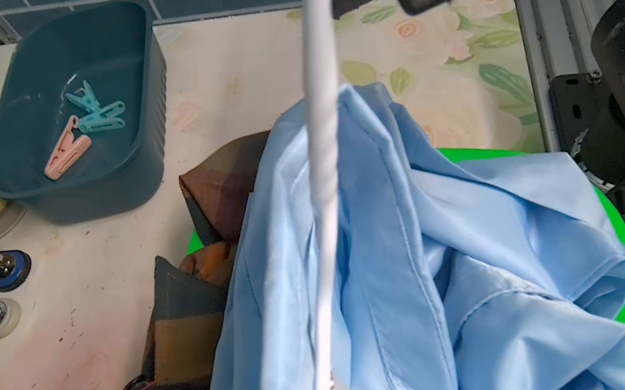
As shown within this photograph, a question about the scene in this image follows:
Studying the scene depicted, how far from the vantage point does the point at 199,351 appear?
0.634 ft

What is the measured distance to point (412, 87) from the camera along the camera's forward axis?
18.00 inches

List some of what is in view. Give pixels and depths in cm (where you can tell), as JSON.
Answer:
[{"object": "clothespins", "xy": [85, 126], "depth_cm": 49.0}, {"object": "hanger", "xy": [319, 128]}]

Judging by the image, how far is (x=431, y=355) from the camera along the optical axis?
0.130 metres

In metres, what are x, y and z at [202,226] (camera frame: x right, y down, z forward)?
(-0.072, 0.021, 0.268)

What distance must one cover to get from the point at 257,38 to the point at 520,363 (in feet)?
1.599

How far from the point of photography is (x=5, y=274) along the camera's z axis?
0.390m

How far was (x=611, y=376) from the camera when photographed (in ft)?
0.454

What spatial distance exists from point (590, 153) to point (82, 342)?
1.508 ft

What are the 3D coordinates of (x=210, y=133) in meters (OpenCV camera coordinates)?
(-0.113, -0.059, 0.468)

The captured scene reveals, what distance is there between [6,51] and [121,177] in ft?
1.339

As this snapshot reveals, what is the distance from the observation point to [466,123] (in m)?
0.423

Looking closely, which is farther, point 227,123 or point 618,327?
point 227,123

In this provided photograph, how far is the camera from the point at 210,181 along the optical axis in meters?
0.267

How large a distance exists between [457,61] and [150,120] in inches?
12.72

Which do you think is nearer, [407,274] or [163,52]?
[407,274]

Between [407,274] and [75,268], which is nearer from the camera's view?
[407,274]

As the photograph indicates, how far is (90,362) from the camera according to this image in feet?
1.114
